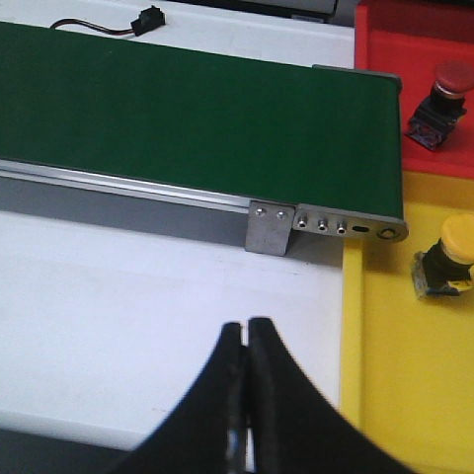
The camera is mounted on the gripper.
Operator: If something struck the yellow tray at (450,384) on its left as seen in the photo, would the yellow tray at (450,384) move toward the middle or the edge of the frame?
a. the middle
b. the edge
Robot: b
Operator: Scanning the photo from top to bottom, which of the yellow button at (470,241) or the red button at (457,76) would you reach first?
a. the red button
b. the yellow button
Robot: a
